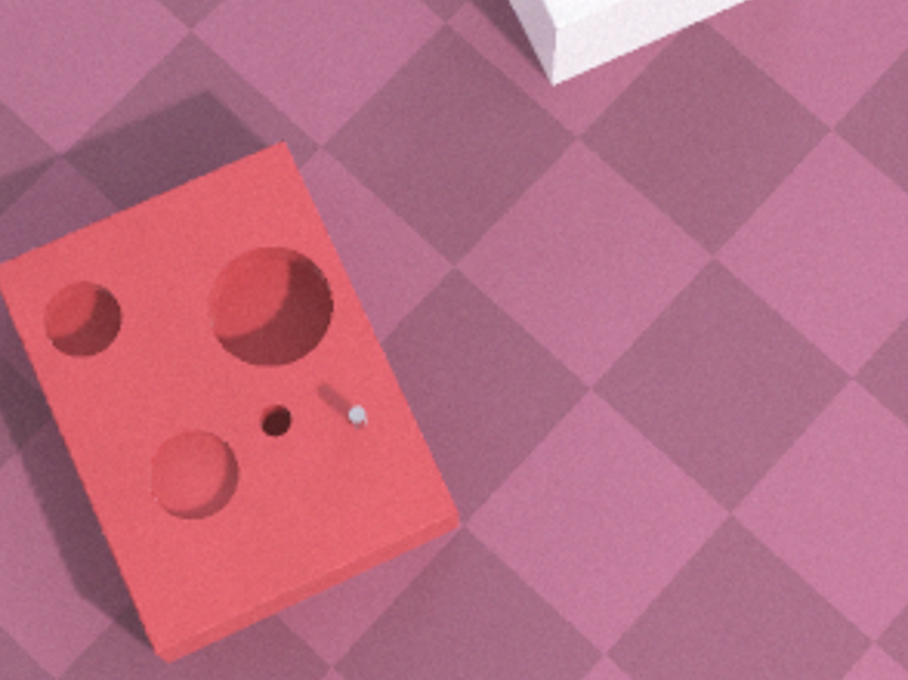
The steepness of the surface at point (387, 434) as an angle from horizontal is 0 deg.
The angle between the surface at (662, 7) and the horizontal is 90 deg.
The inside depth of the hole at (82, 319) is 0.9cm.
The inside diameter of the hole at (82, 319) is 2.0cm.
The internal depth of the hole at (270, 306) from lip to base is 1.3cm.
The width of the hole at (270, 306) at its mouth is 3.2cm.
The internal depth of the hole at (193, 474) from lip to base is 0.4cm.
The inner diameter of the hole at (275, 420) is 0.8cm.
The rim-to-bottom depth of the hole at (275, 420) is 1.0cm.
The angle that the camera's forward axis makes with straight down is 13 deg.
